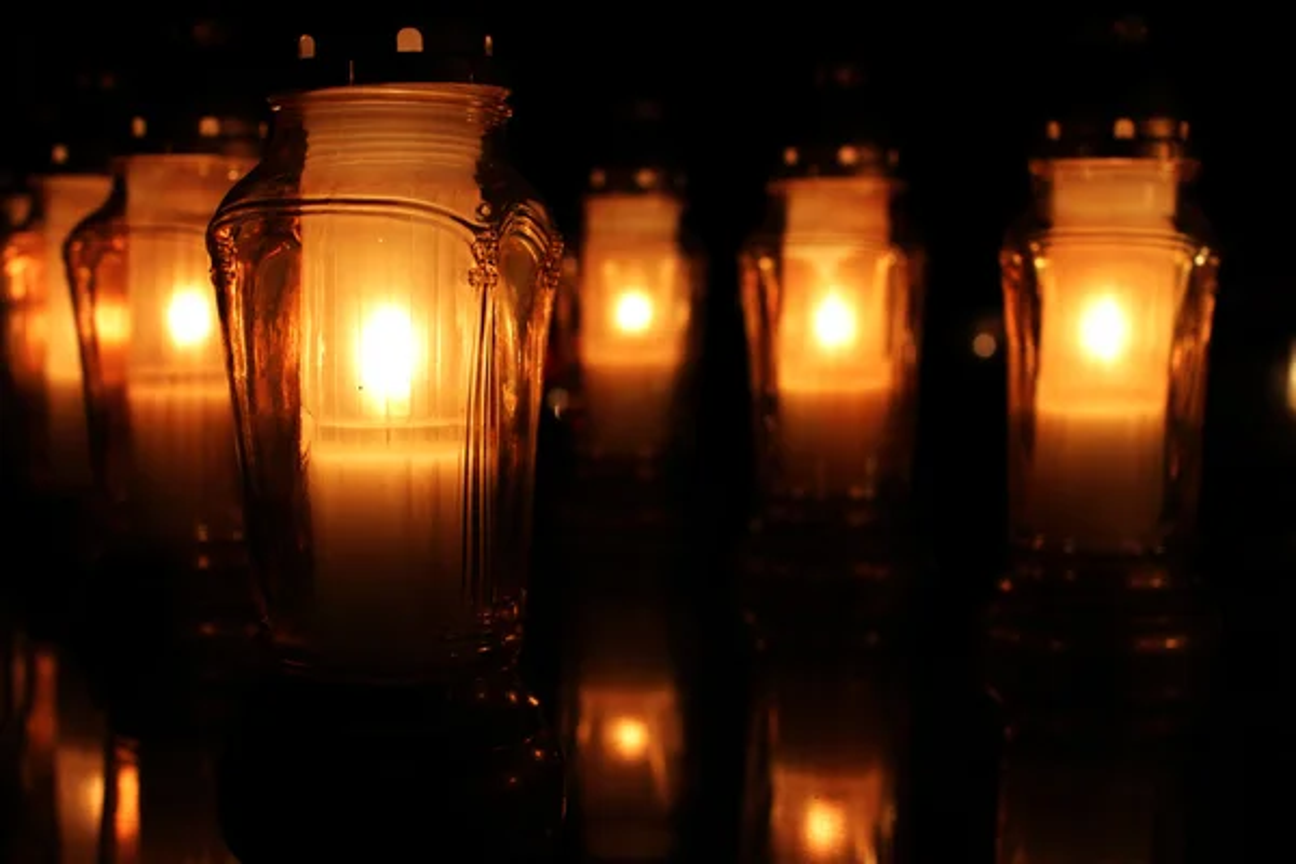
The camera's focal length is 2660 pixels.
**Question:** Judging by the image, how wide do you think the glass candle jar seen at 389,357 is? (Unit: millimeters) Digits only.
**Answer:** 98

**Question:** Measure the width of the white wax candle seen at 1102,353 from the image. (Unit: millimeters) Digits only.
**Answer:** 61

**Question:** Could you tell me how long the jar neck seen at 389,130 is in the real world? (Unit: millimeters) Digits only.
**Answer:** 75

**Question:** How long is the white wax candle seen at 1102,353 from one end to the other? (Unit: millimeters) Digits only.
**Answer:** 151

